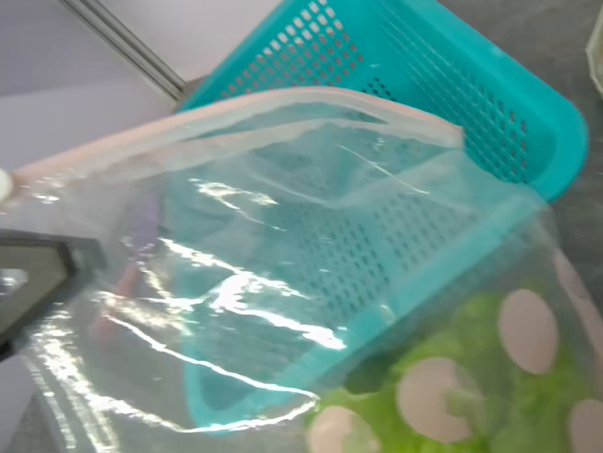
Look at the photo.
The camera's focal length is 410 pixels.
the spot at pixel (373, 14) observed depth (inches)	16
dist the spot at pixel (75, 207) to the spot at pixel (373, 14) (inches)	13
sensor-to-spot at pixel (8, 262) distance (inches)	6
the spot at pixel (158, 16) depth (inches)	28
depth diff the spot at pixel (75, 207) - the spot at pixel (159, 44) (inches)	-24
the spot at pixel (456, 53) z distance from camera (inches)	10
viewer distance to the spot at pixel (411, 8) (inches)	12
